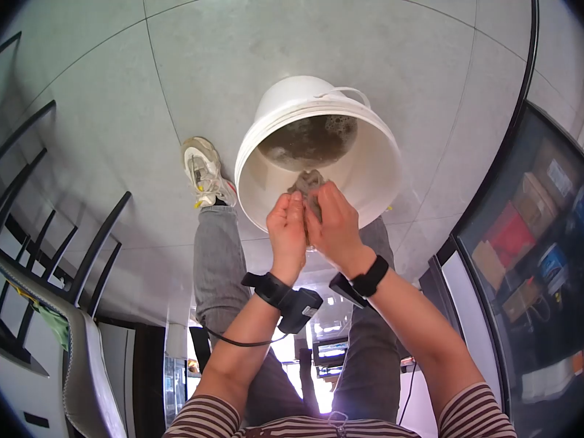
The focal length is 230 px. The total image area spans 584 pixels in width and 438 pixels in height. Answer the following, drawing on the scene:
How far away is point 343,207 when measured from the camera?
0.29m

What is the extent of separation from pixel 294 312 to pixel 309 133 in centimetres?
35.8

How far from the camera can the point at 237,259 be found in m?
0.47

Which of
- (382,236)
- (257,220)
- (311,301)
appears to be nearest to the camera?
(311,301)

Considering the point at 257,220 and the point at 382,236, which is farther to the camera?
the point at 382,236

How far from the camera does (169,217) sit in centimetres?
68.6

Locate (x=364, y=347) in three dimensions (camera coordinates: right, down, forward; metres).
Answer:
(0.150, 0.268, 0.396)

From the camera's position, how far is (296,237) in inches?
11.69

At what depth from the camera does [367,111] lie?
25.8 centimetres

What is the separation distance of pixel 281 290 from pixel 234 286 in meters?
0.16

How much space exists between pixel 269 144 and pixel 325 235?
0.27 m

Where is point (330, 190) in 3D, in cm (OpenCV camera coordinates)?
(5.1, -3.9, 29.7)

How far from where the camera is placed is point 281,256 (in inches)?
11.73

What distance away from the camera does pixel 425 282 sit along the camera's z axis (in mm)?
1295

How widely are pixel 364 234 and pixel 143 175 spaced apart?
2.166 feet

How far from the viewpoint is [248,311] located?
29.3 cm

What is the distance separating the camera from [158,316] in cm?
192.0

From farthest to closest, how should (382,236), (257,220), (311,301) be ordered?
(382,236) → (257,220) → (311,301)

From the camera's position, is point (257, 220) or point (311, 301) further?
point (257, 220)

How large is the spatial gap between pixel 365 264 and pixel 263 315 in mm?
157

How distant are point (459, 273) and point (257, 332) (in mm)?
1091

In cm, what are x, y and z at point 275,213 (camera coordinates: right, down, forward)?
(-2.4, -0.7, 31.4)

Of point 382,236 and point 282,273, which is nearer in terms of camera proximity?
point 282,273
